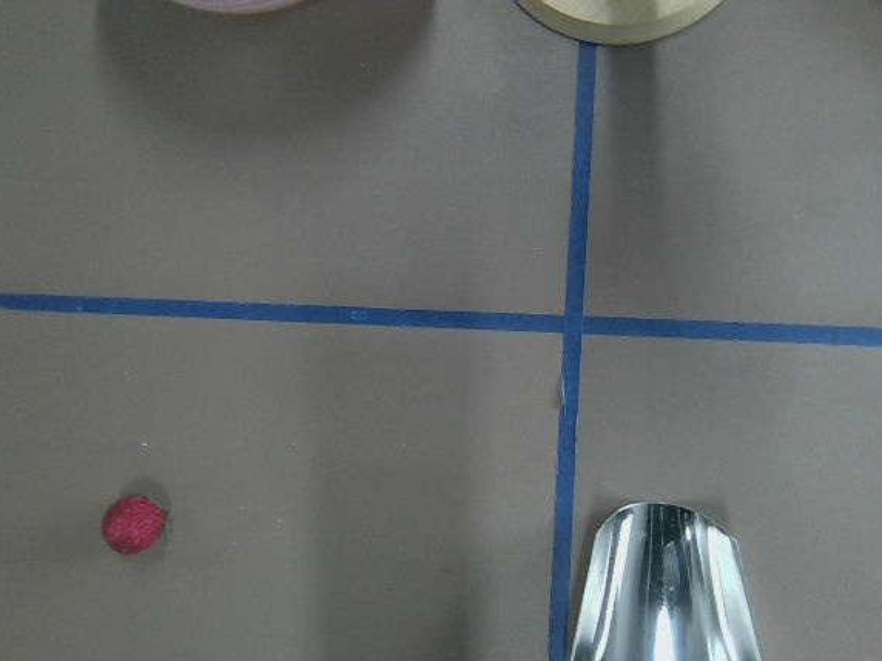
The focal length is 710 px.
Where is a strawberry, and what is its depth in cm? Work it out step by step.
Position in the image: (133, 527)
Edges: (113, 504), (154, 544)
Size in pixels = √((154 - 113)² + (544 - 504)²) = 57 px
Real size ≈ 3.1 cm
Distance from the camera = focal length · real size / size in pixels = 710 · 3.1 / 57 = 38.6 cm
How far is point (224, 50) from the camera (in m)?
0.417
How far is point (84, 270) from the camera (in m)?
0.419
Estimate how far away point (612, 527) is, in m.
0.371
